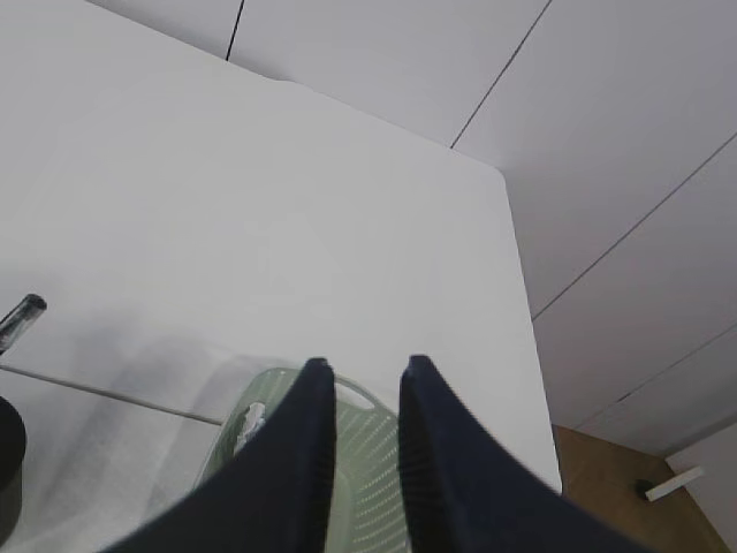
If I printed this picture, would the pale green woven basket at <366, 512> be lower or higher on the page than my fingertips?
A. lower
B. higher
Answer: A. lower
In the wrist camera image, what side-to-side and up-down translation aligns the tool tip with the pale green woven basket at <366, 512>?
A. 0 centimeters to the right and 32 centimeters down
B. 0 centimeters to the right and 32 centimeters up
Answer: A. 0 centimeters to the right and 32 centimeters down
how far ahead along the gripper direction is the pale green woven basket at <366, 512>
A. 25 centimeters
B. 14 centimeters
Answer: A. 25 centimeters
